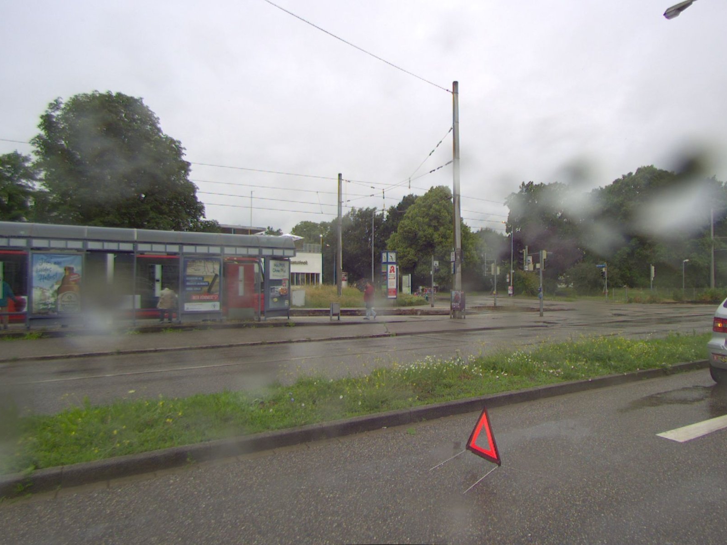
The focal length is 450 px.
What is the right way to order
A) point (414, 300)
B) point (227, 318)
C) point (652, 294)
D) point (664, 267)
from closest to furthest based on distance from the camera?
point (227, 318) < point (414, 300) < point (652, 294) < point (664, 267)

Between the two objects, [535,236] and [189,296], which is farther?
[535,236]

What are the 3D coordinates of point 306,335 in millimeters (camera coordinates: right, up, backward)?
(-1725, -1835, -13743)

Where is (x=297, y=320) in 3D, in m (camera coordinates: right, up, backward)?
(-2.42, -1.71, -16.74)

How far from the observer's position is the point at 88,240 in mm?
14152

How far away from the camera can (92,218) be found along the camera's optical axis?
39.5m

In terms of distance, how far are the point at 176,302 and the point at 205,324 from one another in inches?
46.2

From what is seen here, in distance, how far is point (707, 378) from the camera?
587cm

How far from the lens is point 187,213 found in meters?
46.9

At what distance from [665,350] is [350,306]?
820 inches

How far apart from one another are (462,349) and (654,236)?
61509 millimetres

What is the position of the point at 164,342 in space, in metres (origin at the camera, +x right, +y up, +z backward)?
(-5.23, -1.79, -12.20)

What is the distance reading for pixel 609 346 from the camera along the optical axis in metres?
7.17

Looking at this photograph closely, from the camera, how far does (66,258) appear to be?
45.6 ft

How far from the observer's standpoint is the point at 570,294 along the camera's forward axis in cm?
4473

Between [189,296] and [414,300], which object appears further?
[414,300]

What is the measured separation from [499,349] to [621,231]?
63.4 m

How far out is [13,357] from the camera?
34.6 ft

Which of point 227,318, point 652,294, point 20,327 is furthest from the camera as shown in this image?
point 652,294

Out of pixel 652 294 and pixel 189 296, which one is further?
pixel 652 294

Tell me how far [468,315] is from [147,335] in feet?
42.7

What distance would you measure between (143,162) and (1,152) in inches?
726

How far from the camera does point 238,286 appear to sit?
1624 cm
